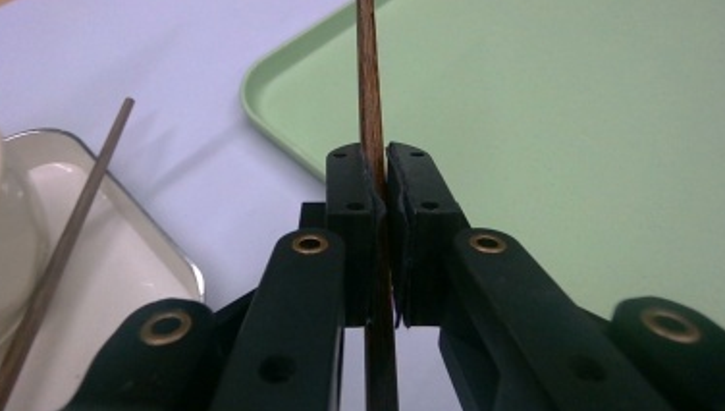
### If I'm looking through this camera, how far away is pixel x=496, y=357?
62 millimetres

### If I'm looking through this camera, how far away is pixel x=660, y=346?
58 millimetres

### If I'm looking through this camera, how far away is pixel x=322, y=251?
75 millimetres

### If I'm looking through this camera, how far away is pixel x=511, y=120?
233 millimetres

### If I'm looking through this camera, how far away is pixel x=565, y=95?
244 millimetres

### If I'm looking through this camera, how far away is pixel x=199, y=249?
190 millimetres

